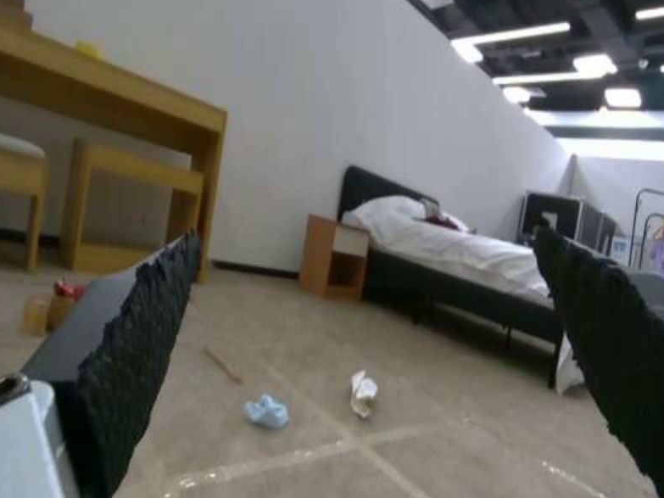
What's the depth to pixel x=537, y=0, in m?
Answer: 6.13
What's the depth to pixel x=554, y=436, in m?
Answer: 1.56
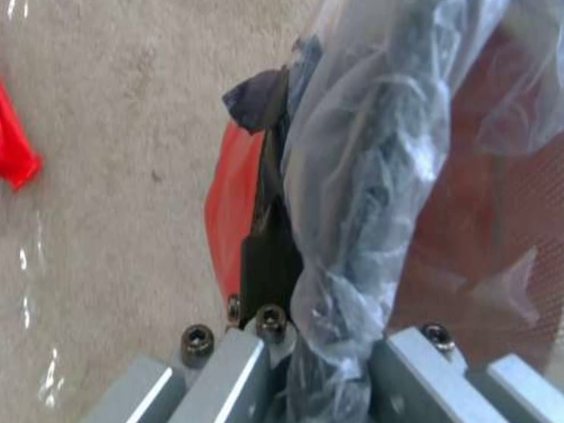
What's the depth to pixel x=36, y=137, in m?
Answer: 0.36
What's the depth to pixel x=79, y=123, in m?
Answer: 0.38
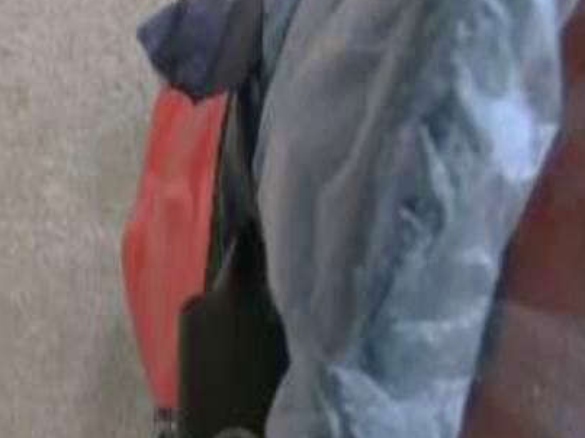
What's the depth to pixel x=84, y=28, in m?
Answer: 0.39
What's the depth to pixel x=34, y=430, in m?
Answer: 0.37
